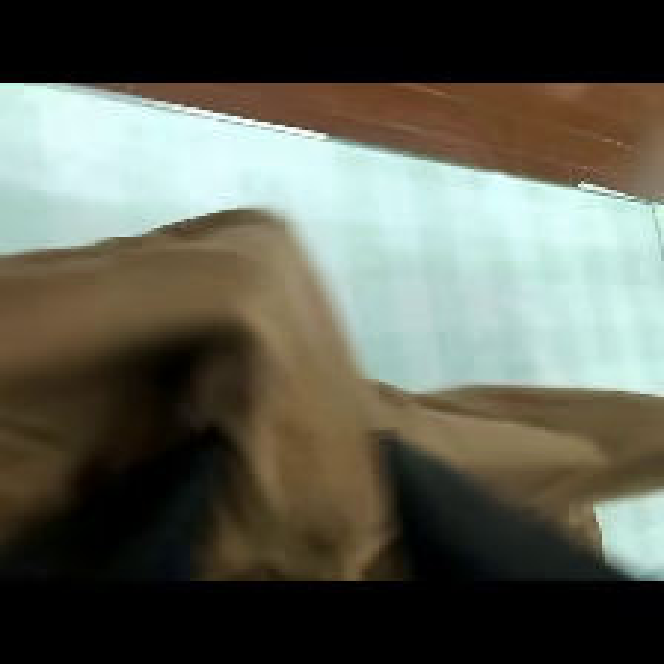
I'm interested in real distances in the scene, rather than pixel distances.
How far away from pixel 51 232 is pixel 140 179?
0.061 metres

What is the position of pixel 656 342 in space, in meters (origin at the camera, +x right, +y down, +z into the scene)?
(0.353, -0.001, 0.723)

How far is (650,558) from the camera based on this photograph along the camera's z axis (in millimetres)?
636

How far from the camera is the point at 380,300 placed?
1.558ft

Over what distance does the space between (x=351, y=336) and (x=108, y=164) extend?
17.9cm

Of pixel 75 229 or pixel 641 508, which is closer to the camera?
pixel 75 229

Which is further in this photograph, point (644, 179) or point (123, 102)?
point (644, 179)

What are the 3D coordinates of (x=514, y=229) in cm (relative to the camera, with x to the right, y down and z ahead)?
(17.1, -9.5, 59.4)

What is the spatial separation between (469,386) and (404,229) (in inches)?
4.96

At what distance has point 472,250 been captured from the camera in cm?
55.1

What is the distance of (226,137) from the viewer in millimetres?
419

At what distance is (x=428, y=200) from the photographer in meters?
0.528

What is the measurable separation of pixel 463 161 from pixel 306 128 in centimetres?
16.3

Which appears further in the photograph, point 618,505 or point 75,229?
point 618,505

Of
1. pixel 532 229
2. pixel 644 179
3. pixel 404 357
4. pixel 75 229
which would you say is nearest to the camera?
pixel 75 229

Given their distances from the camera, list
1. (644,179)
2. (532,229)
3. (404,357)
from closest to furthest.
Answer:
(404,357) < (532,229) < (644,179)

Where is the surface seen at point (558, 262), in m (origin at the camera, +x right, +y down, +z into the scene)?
(0.221, -0.072, 0.630)

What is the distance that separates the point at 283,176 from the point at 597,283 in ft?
1.208

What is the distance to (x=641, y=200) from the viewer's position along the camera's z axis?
76.5cm

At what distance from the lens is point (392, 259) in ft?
1.610

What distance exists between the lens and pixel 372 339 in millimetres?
462

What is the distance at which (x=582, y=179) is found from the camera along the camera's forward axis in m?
0.689

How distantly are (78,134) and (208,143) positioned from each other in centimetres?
7.8
